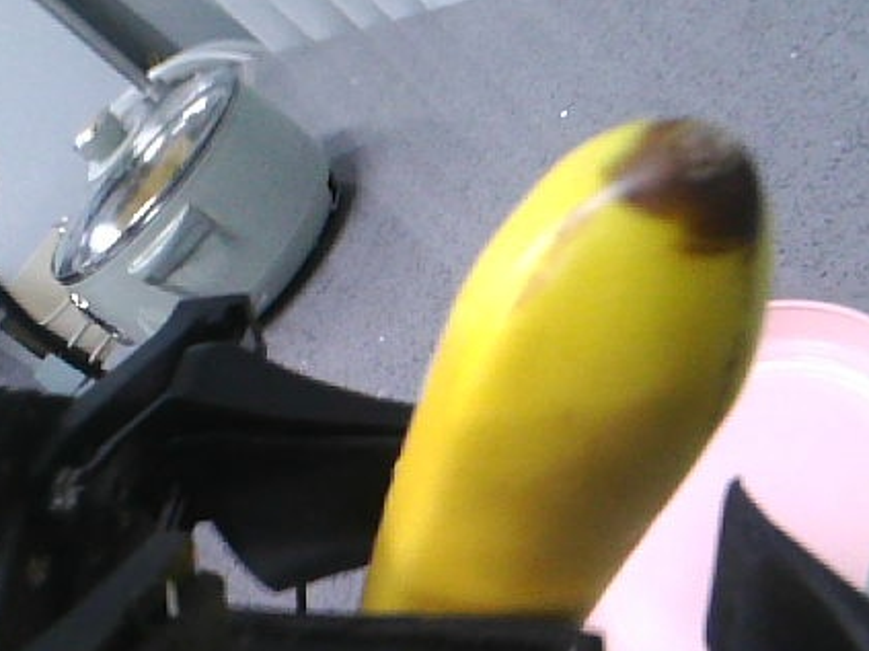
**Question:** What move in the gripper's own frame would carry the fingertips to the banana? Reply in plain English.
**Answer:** The fingertips will meet the banana after a gripper-frame move of 1.4 cm to the right, 2.6 cm up and 0.7 cm forward.

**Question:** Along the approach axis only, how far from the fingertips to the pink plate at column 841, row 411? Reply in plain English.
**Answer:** In the pointing direction, the distance still to close between the jaws and the pink plate is 26.2 cm.

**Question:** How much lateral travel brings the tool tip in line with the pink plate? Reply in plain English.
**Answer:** The sideways correction needed to align the end effector with the pink plate is 15.1 cm to the right.

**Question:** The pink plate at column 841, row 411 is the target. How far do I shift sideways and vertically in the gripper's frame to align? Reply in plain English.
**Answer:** In the gripper's own frame, pointing the fingers straight at the pink plate at column 841, row 411 calls for a shift of 15.1 cm to the right and 10.1 cm down.

